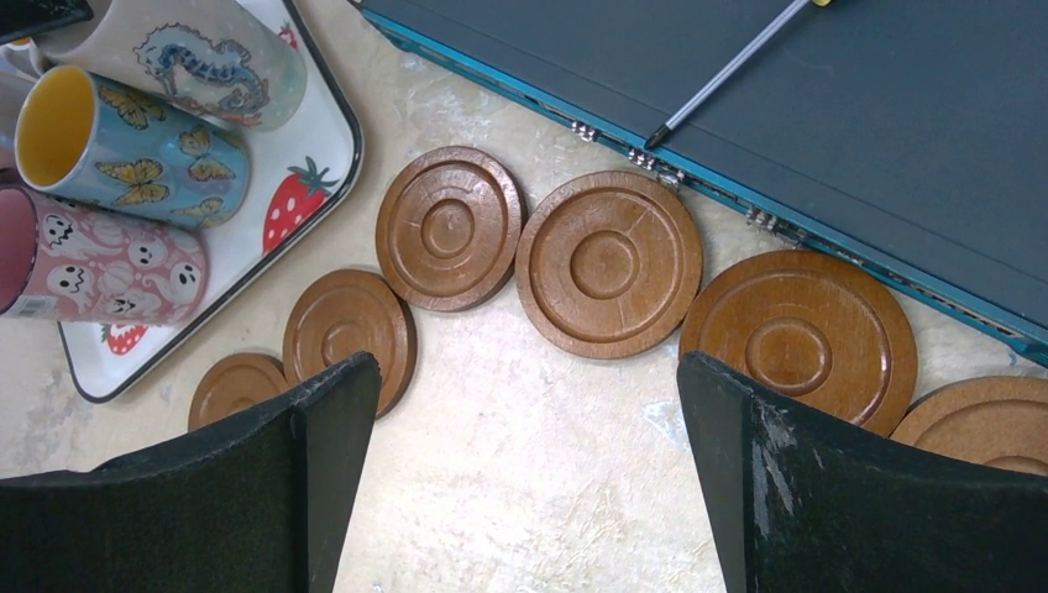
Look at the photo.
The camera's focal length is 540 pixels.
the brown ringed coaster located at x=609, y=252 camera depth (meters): 0.313
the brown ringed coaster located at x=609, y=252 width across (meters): 0.108
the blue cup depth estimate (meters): 0.339
